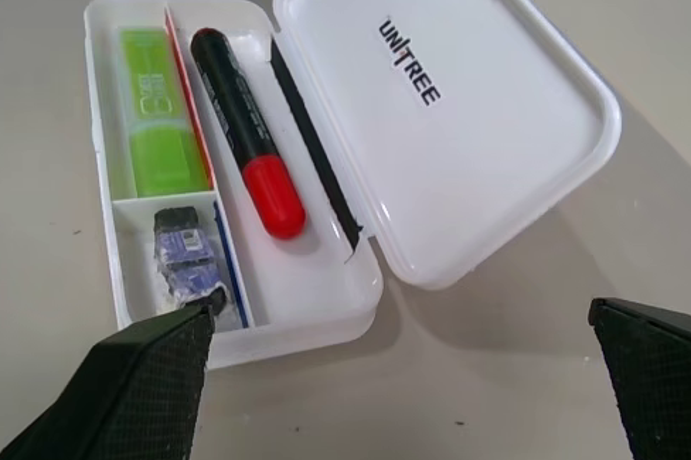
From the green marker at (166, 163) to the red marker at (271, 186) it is 0.039 metres.
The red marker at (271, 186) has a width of 0.017 metres.
